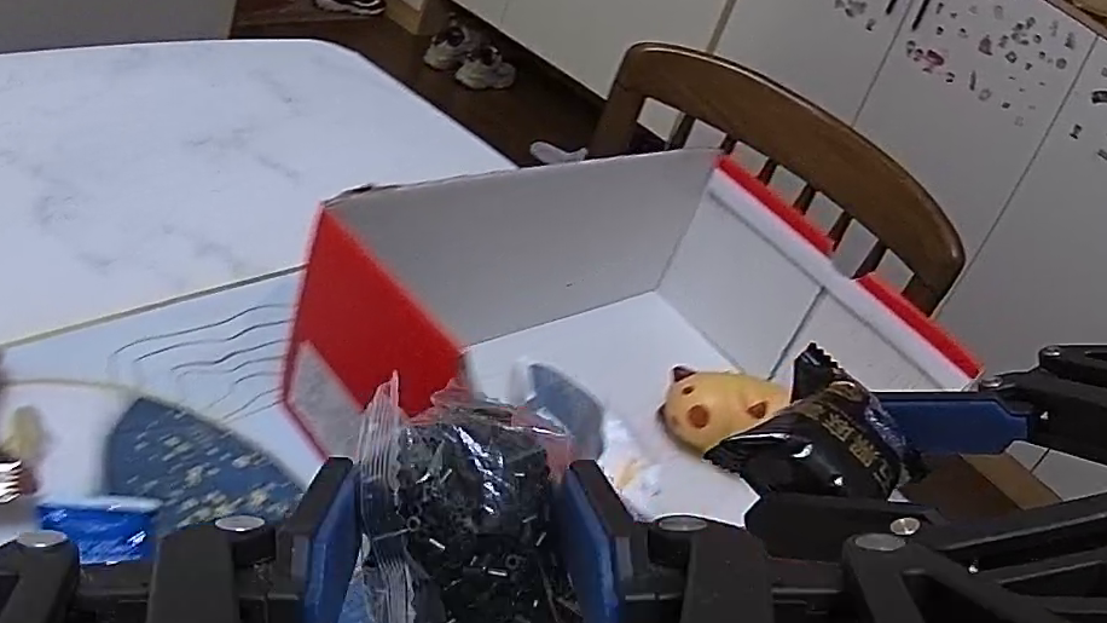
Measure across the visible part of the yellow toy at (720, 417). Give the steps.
True size ≈ 4.0 cm
Edge pixels: (712, 445), (735, 371)
Apparent size = √((735 - 712)² + (445 - 371)²) = 77 px
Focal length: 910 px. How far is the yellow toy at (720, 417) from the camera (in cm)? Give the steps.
Depth = focal length × true size / apparent size = 910 × 4.0 / 77 = 47.3 cm
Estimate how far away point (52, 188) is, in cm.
49.0
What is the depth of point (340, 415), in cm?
37.0
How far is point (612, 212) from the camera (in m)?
0.49
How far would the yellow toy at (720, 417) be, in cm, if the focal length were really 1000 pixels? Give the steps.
Depth = focal length × true size / apparent size = 1000 × 4.0 / 77 = 51.9 cm
